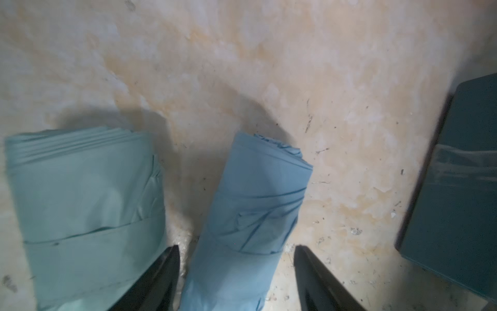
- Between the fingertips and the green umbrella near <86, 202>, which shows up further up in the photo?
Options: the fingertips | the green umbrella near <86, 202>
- the green umbrella near <86, 202>
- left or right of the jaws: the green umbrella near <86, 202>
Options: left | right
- left
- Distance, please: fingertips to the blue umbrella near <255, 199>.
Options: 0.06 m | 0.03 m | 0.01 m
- 0.03 m
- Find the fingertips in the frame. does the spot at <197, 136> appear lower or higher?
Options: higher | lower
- higher
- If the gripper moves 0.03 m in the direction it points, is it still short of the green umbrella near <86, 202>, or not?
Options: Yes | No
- No
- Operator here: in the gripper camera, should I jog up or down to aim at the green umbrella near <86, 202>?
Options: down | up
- up
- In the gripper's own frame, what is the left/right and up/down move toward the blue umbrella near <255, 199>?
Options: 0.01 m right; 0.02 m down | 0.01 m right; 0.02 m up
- 0.01 m right; 0.02 m up
